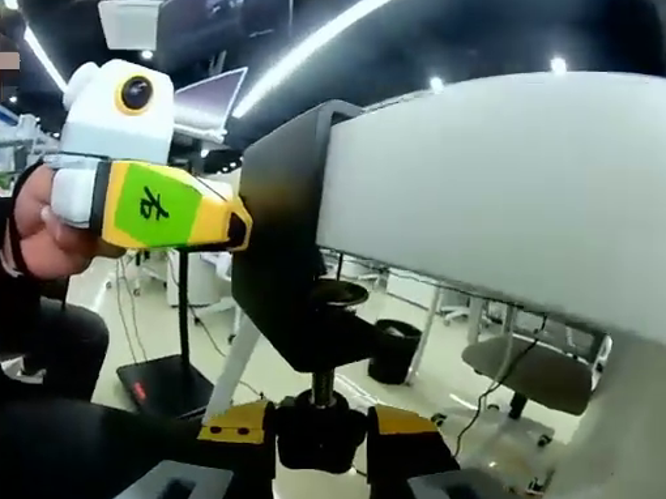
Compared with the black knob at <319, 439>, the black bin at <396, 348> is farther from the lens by 124.8 centimetres.
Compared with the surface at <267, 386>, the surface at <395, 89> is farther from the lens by 220.5 centimetres.
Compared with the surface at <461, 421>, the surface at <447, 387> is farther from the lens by 32.2 centimetres.
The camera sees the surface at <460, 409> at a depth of 107.1 centimetres.
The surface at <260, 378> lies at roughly 116.6 centimetres from the camera.
